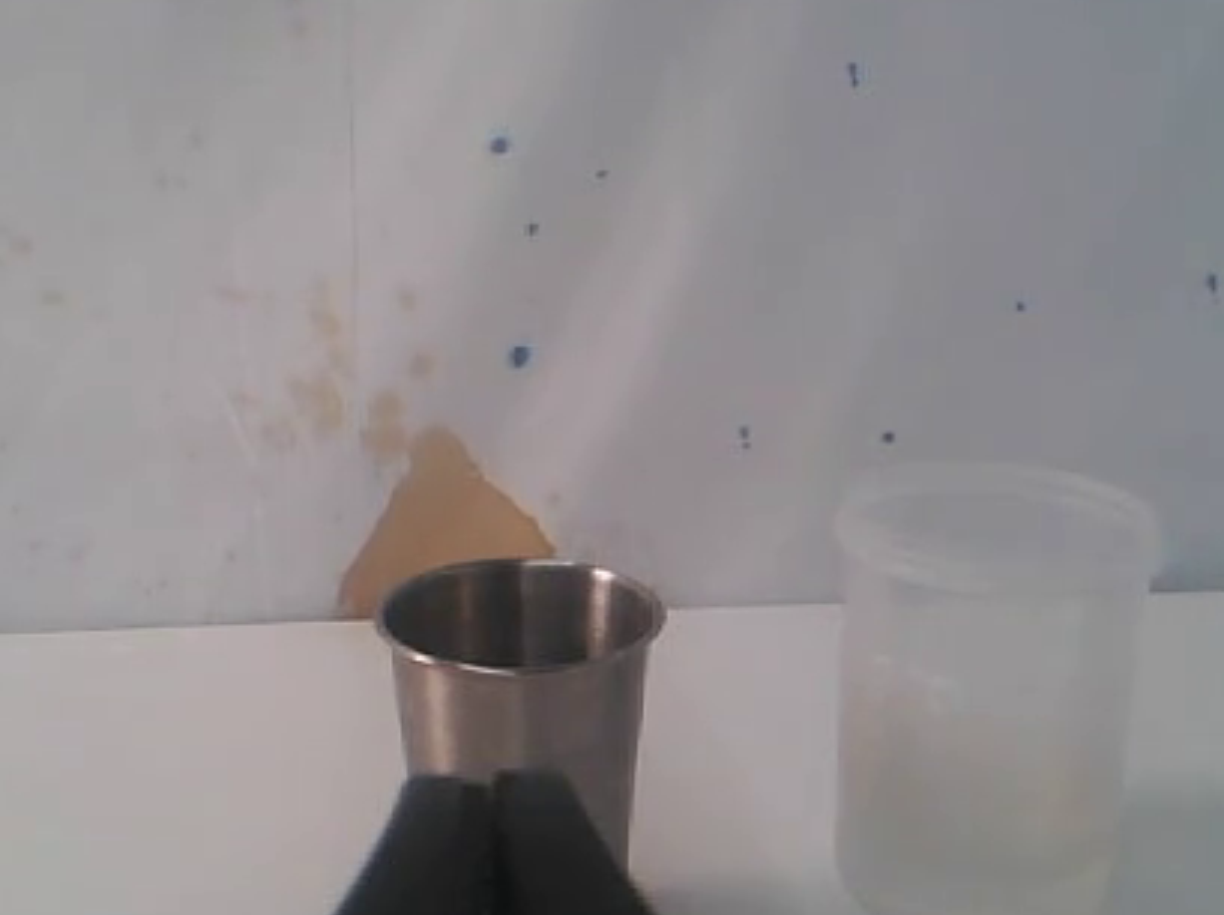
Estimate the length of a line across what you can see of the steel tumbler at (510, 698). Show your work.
Actual size ≈ 7.3 cm
Opposite edges: (397, 680), (643, 719)
Size in pixels = √((643 − 397)² + (719 − 680)²) = 249 px
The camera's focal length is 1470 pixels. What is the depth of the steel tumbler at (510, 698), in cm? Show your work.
Distance from the camera = focal length × actual size ÷ size in pixels = 1470 × 7.3 ÷ 249 = 43.1 cm
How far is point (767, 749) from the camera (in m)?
0.604
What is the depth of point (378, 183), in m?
0.683
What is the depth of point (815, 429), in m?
0.726
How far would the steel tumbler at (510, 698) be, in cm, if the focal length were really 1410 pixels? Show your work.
Distance from the camera = focal length × actual size ÷ size in pixels = 1410 × 7.3 ÷ 249 = 41.3 cm
